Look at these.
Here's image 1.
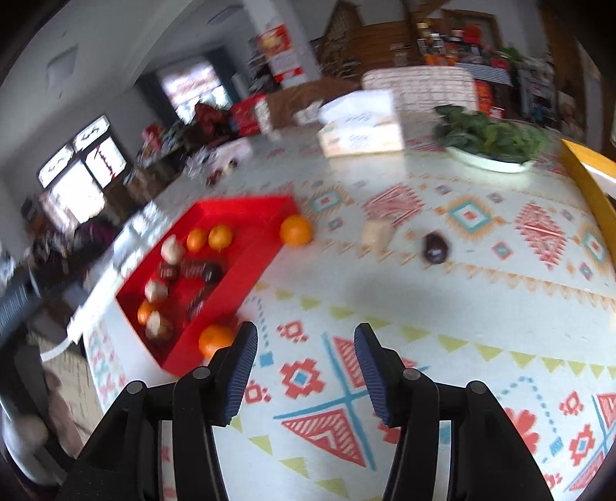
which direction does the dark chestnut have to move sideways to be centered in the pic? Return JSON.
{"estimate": "left"}
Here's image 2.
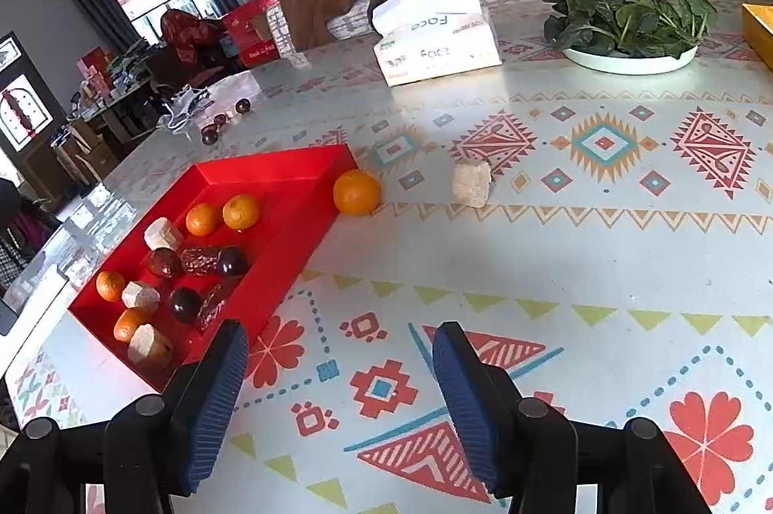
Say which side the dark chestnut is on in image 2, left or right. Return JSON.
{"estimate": "left"}
